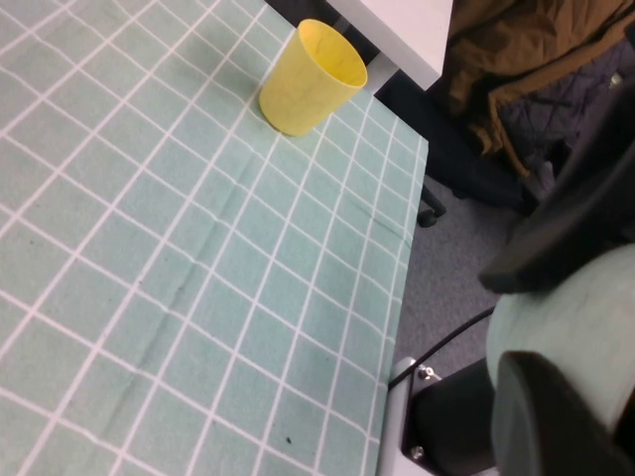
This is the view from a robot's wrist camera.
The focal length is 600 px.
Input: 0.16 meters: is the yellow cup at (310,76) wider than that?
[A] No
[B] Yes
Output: [A]
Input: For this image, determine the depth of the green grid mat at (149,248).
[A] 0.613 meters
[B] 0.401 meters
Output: [B]
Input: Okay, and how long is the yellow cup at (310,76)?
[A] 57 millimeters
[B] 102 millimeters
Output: [B]
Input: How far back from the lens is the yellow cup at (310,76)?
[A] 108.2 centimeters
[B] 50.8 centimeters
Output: [B]
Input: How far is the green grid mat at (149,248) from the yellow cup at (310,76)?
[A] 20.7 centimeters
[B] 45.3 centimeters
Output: [A]
